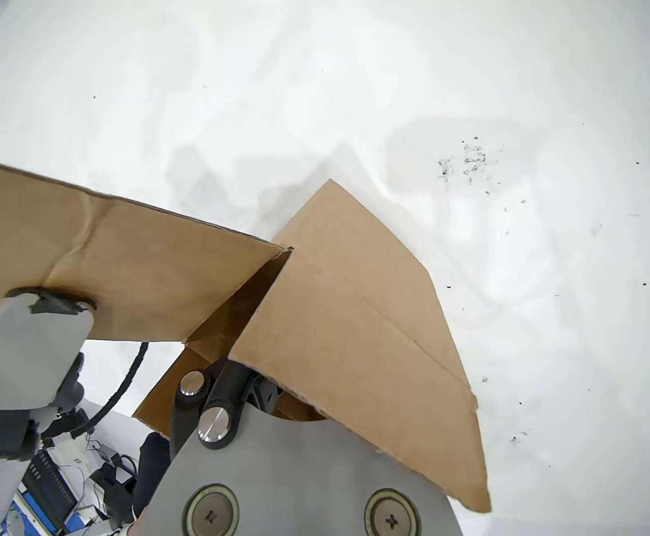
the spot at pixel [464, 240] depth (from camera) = 13.9 centimeters
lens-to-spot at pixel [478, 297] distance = 14.4 centimeters
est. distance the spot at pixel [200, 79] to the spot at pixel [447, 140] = 17.7 centimeters
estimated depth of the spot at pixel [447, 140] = 12.8 centimeters
